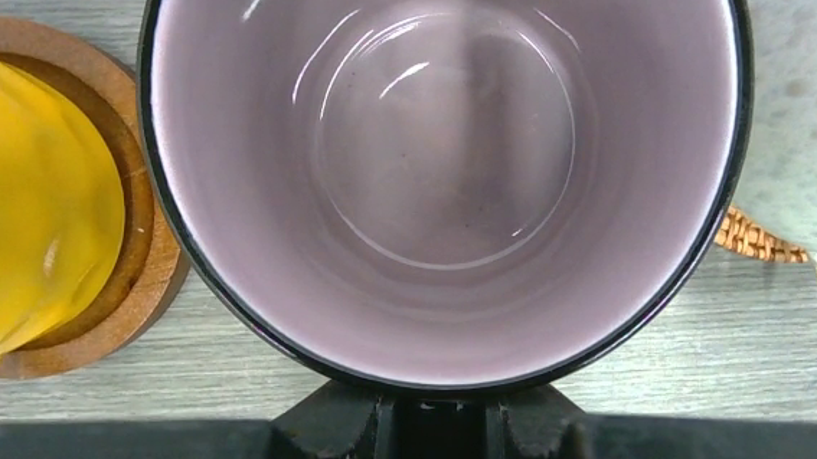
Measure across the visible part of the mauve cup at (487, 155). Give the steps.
Real size ≈ 8.6 cm
Edges: (147, 155), (741, 155)
Apparent size = 741 - 147 = 594 px
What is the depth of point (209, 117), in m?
0.091
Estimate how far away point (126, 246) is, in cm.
16.9
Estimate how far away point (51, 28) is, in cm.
16.3
